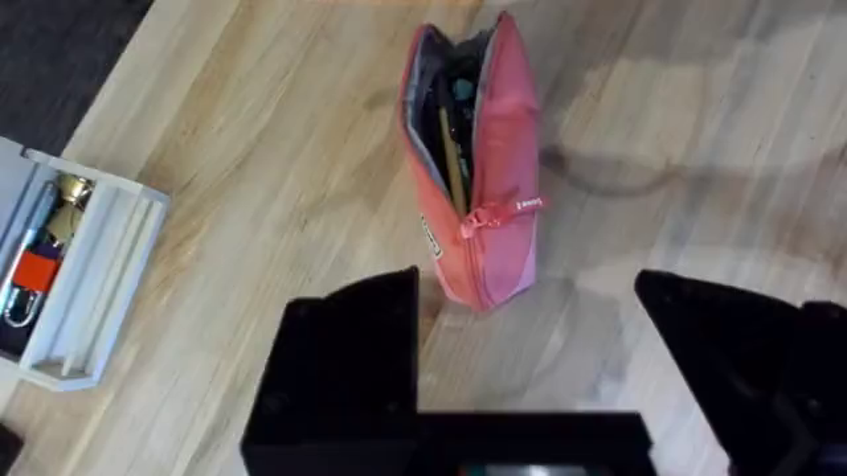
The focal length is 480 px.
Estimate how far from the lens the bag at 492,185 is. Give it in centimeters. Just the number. 34.4
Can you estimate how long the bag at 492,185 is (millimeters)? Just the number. 223
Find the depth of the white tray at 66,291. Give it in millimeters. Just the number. 417
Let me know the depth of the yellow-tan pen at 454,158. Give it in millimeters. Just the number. 395
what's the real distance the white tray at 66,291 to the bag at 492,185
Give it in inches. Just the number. 14.7
